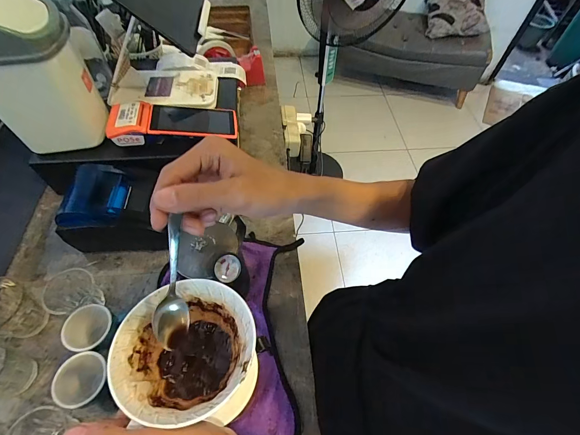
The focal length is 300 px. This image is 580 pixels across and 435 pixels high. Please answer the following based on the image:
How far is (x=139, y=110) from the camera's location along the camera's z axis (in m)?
0.536

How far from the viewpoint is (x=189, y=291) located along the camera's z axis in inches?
11.22

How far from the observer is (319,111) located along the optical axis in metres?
1.498

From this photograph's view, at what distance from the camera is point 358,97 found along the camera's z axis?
2306 mm

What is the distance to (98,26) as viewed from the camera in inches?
26.14

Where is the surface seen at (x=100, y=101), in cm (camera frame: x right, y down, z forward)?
(-33.8, -20.7, 54.1)

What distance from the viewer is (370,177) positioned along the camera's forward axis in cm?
196.3

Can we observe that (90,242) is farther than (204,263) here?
Yes

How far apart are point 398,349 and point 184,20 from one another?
683 mm

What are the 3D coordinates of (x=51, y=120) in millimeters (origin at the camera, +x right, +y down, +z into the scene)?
(-376, -152, 477)

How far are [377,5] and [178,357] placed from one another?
1167 millimetres

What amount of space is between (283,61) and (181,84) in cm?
207.9

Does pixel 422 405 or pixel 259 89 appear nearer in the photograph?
pixel 422 405

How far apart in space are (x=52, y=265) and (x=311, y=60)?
91.41 inches

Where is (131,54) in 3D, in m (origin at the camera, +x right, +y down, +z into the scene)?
(-0.376, -0.387, 0.718)

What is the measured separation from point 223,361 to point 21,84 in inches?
18.66

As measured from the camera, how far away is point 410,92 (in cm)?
226.5

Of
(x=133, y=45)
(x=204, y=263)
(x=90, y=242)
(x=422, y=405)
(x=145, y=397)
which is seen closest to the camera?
(x=145, y=397)

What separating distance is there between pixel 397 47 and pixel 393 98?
35.1 cm

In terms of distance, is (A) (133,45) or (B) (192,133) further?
(A) (133,45)

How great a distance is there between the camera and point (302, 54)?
2448 millimetres

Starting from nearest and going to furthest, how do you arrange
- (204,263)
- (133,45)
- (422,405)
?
(422,405)
(204,263)
(133,45)

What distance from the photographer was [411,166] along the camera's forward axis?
1.940 meters
